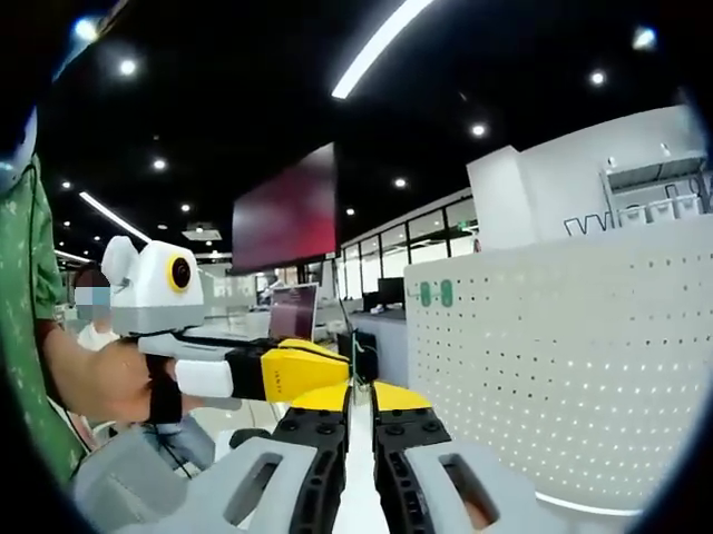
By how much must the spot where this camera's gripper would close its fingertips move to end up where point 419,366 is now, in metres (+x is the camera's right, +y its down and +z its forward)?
(0.103, 0.121, 0.293)

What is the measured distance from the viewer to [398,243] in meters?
4.89

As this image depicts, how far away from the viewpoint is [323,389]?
9.7cm

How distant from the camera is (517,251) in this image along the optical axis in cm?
24.4

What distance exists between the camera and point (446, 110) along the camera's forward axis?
2174mm

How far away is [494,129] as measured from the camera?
2226 millimetres

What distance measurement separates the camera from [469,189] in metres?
3.34

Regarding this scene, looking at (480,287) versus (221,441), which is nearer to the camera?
(480,287)

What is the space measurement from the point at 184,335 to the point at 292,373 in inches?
3.38

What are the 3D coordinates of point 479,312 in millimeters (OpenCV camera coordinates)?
(169, 52, 302)

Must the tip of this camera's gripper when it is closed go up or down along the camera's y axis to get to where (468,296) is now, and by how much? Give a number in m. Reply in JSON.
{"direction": "up", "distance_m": 0.024}

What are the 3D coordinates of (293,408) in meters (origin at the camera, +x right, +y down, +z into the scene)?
(-0.026, 0.051, 0.077)

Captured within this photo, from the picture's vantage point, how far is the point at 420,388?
16.44 inches

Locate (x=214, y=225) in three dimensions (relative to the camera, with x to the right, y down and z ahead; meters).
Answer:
(-3.168, -1.092, 4.327)

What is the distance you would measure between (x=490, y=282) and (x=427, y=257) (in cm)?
425.3

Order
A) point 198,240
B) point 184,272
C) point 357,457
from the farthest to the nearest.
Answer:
point 198,240 > point 357,457 > point 184,272

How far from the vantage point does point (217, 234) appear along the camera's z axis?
15.315 feet

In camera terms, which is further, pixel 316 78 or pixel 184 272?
pixel 316 78

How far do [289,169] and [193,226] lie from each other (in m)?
4.84

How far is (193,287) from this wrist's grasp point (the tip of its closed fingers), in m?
0.15

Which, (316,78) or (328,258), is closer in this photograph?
(328,258)

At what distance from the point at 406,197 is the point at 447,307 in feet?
14.86

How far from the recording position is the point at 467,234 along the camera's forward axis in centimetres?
353.0

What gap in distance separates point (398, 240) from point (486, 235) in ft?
8.36

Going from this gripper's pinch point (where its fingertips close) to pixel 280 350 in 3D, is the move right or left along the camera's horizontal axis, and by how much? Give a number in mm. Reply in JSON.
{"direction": "left", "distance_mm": 55}

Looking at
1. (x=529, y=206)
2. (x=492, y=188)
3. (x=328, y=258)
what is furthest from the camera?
(x=492, y=188)

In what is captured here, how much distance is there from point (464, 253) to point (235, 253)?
3.51 meters
